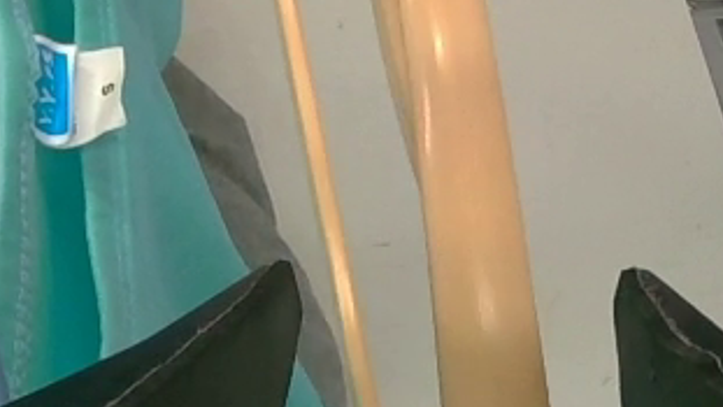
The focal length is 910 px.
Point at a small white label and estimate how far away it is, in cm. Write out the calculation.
Position in the image: (82, 84)
Edge pixels: (36, 93), (122, 93)
Span in pixels = 122 − 36 = 86 px
Physical span ≈ 1.9 cm
Depth = focal length × physical span ÷ span in pixels = 910 × 1.9 ÷ 86 = 20.1 cm
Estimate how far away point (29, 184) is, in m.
0.19
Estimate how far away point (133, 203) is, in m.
0.22
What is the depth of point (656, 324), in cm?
12.1
